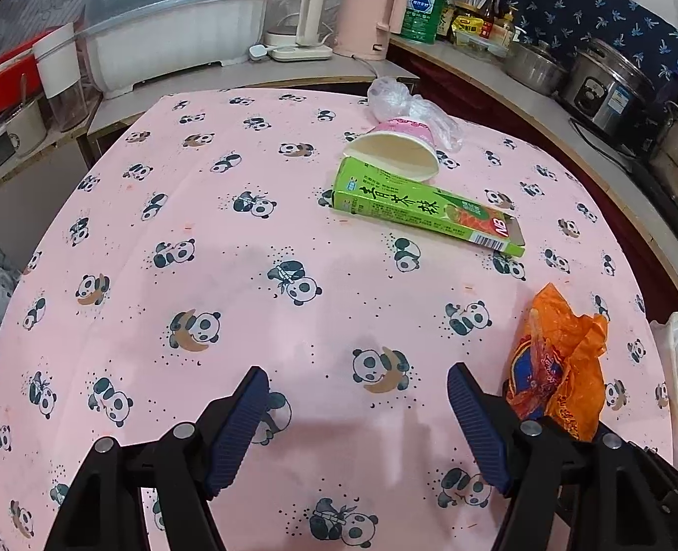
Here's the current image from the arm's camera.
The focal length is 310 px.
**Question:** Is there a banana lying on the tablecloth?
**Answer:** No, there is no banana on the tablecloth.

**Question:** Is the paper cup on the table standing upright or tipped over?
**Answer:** Tipped over on its side

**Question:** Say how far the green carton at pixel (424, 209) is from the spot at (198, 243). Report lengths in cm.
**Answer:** 17.3

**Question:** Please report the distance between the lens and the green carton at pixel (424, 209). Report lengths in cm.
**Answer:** 22.4

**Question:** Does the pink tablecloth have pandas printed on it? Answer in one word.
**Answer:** Yes

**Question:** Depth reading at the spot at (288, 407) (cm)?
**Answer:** 15.3

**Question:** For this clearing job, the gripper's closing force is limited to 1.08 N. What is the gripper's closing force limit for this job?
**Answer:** 1.08 N

